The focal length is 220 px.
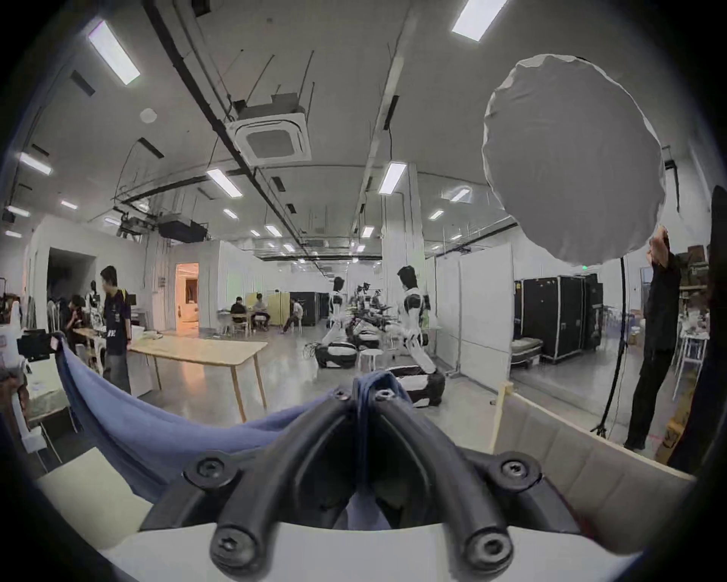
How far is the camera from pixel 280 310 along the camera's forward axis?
289.53 inches

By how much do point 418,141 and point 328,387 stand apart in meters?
5.708

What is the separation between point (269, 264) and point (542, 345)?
8825mm

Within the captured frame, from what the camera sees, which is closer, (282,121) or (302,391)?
(282,121)

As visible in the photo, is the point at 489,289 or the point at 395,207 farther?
the point at 395,207

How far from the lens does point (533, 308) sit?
307.5 cm

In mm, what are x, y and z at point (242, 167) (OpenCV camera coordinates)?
(-2265, -2317, 3187)

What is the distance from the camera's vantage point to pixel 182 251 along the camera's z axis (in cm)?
565.5

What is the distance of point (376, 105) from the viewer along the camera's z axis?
336.1 centimetres

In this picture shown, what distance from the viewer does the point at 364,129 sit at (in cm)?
412.2

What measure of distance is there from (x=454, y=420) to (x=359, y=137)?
580.5 cm

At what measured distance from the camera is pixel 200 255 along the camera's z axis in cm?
575.2

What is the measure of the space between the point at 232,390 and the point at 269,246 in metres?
6.649

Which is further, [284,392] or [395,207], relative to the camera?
[395,207]

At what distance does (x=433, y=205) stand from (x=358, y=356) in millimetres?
6505

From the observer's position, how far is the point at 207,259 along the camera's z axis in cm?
577.9

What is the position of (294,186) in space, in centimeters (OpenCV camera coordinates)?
(-242.4, -366.8, 675.4)

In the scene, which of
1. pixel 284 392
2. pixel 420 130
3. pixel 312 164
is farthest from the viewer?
pixel 312 164

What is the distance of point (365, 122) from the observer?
389.9 centimetres

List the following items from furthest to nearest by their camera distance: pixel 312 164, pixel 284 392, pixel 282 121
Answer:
pixel 312 164
pixel 284 392
pixel 282 121

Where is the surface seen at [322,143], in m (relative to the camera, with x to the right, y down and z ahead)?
(-1.058, -3.781, 4.618)

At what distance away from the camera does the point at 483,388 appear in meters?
2.329

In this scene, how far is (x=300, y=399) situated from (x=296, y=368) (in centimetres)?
125.2
